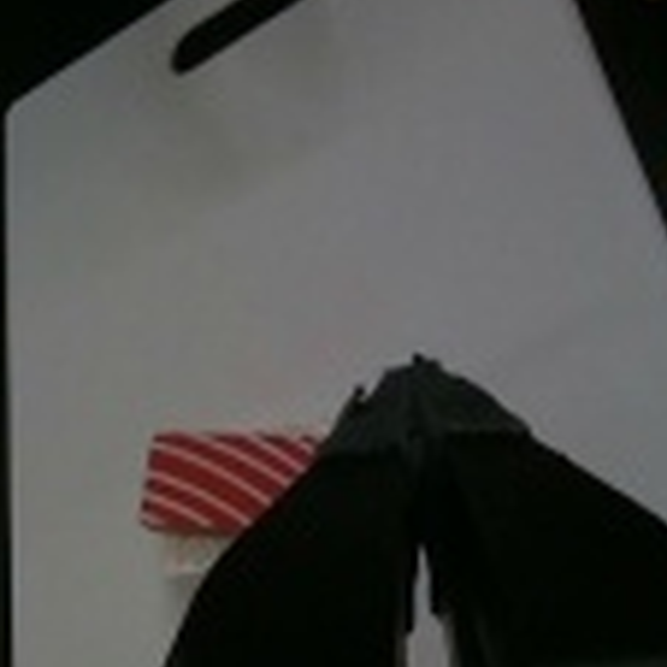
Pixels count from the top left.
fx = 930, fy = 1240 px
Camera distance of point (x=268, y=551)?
9.2 cm.
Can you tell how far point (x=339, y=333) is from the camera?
36.9 cm.
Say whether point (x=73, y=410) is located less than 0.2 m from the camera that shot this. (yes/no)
No.
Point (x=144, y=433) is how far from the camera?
39.1 cm.
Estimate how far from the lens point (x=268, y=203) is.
40.8 cm.
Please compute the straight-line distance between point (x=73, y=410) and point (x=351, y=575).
34.2 cm.
